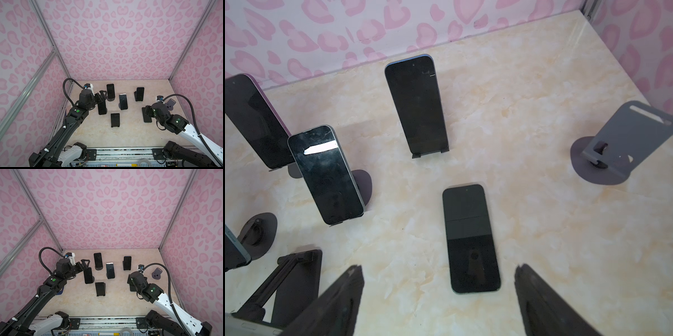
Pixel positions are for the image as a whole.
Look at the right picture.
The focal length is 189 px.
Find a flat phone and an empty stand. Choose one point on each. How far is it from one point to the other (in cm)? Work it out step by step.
Flat phone: pixel (470, 238), depth ≈ 28.4 cm
Empty stand: pixel (623, 139), depth ≈ 24.4 cm
Gap across the image ≈ 23.4 cm
Depth gap = 28.4 - 24.4 = 4.0 cm
Straight-line distance = √(gap across the image² + depth gap²) = √(23.4² + 4.0²) = 23.7 cm
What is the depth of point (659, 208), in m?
0.267
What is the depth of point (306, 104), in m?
0.492
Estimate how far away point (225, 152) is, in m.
0.472
